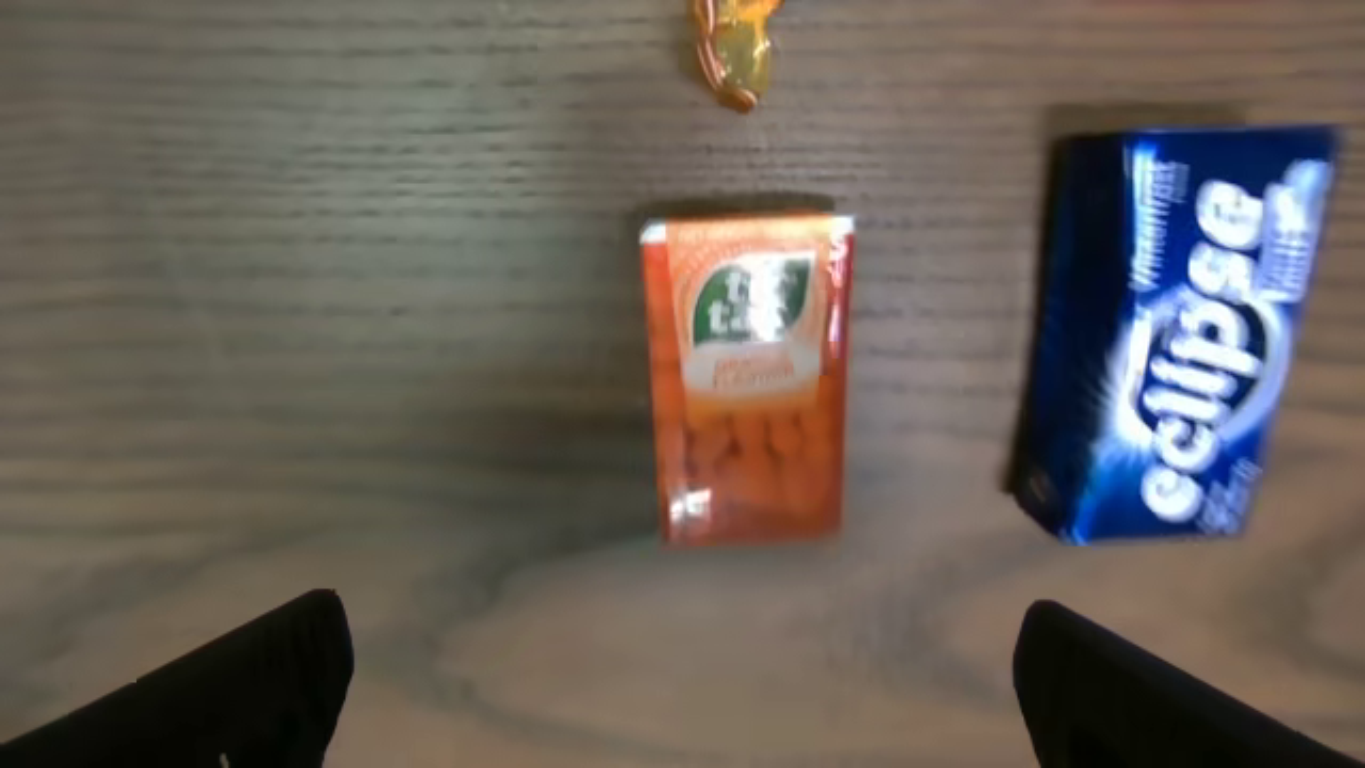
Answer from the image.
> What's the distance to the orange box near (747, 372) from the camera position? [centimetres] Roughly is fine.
12 centimetres
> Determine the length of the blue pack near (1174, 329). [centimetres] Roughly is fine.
7 centimetres
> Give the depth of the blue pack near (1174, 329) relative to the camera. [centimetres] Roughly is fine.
12 centimetres
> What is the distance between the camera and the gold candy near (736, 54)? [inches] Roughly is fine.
5 inches
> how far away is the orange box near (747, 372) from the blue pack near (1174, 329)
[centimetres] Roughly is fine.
7 centimetres
